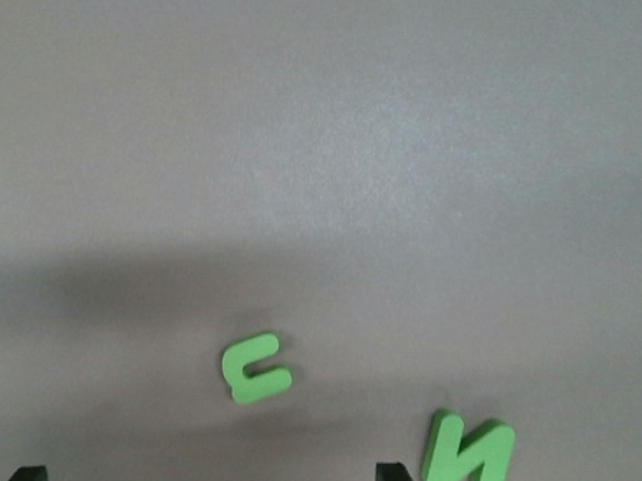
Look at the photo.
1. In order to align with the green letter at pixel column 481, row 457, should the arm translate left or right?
Right, I think.
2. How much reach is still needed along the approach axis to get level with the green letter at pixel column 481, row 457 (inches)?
1.9 in from the fingertips.
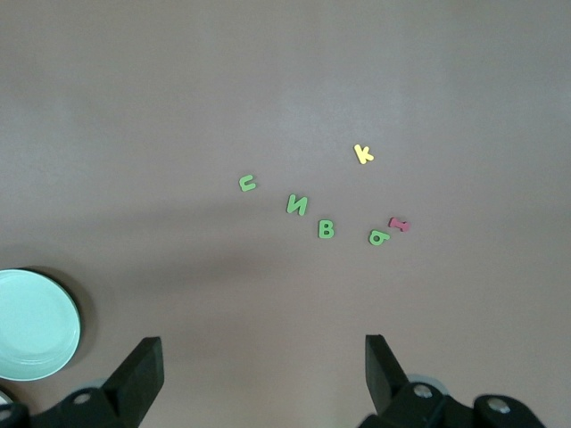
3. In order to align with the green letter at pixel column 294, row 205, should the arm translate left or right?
Right, I think.
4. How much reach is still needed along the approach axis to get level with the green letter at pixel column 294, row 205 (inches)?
16.7 in from the fingertips.
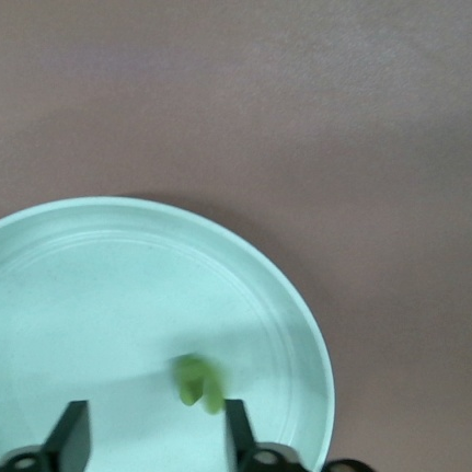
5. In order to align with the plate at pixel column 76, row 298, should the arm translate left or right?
Left, I think.
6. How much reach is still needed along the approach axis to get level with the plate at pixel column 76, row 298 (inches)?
1.6 in from the fingertips.
